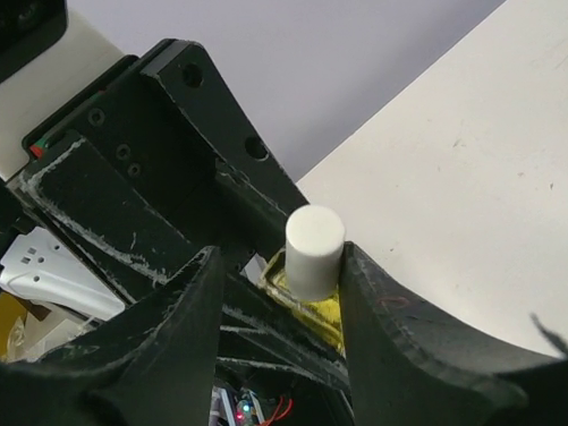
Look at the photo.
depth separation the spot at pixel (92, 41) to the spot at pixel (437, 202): 39 centimeters
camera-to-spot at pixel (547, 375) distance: 4 centimeters
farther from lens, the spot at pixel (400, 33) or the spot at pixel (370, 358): The spot at pixel (400, 33)
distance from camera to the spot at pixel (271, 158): 17 centimeters
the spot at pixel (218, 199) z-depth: 19 centimeters
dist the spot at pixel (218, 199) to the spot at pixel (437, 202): 41 centimeters
